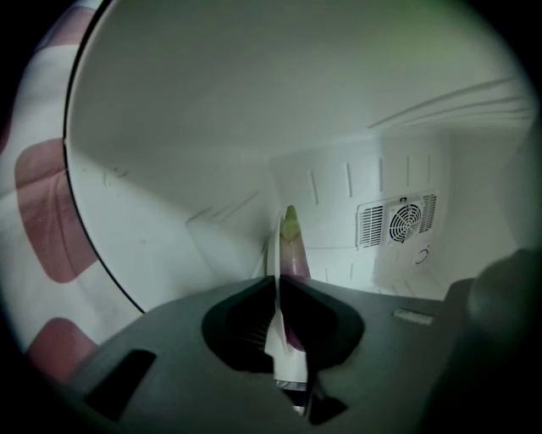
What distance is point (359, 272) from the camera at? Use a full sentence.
Point (359, 272) sits 24.5 cm from the camera.
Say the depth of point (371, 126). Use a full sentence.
The distance between the lens and point (371, 126) is 13.9 cm.
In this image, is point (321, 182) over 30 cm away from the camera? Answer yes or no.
no
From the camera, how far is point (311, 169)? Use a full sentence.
From where the picture was taken, point (311, 169) is about 18.6 cm away.
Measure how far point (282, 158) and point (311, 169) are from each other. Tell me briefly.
Straight-line distance, point (282, 158) to point (311, 169): 4.8 cm.
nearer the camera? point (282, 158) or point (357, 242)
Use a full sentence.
Looking at point (282, 158) and point (357, 242), the camera sits closer to point (282, 158).
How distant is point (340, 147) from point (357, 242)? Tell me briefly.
Straight-line distance, point (357, 242) to point (340, 147): 17.6 cm.
